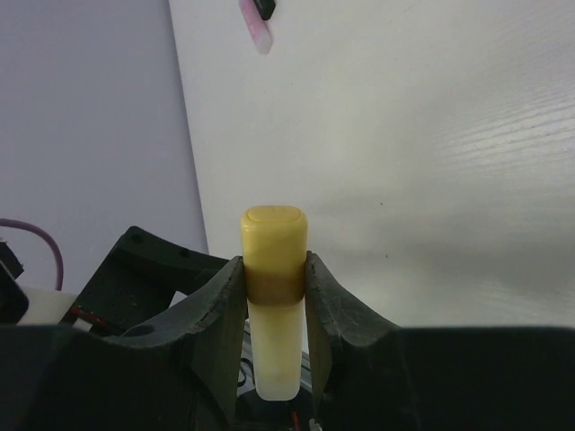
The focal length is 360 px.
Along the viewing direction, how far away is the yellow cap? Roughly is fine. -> 5 inches.
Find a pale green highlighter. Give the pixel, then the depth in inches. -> I can't spot any pale green highlighter.
